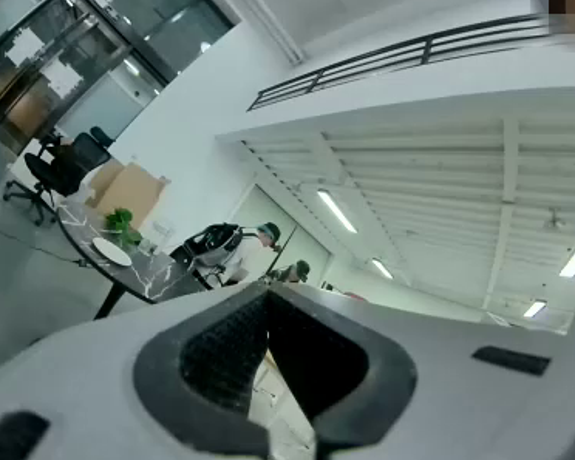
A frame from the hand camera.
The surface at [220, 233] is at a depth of 1806 millimetres.
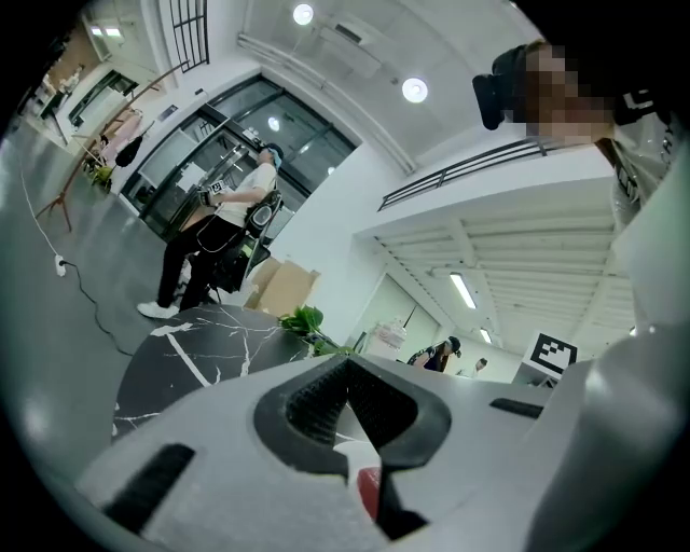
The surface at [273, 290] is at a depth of 2624 millimetres.
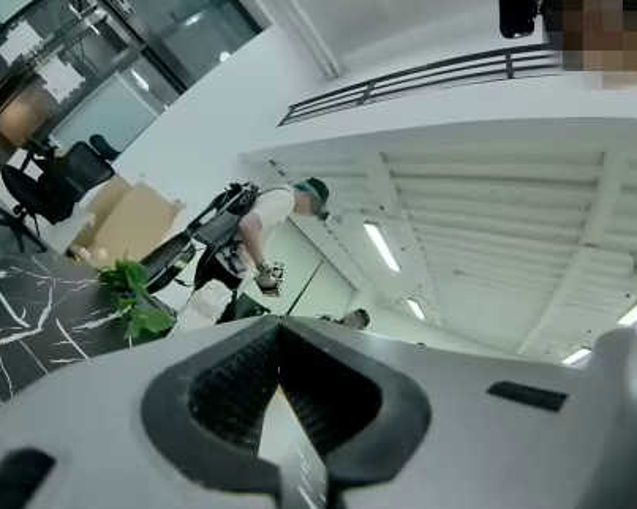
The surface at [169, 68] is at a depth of 2296 millimetres.
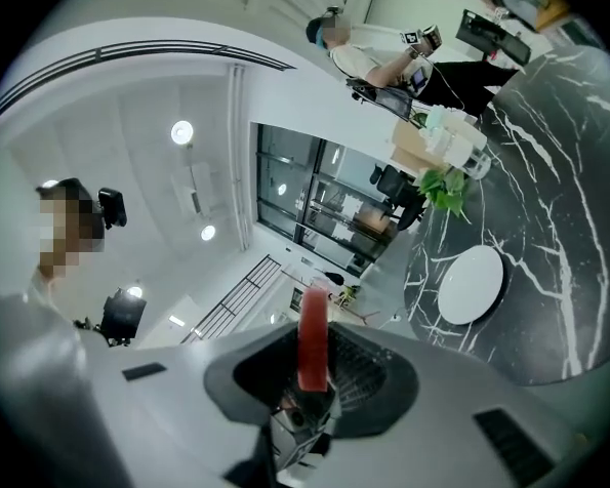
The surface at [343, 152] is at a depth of 3146 millimetres.
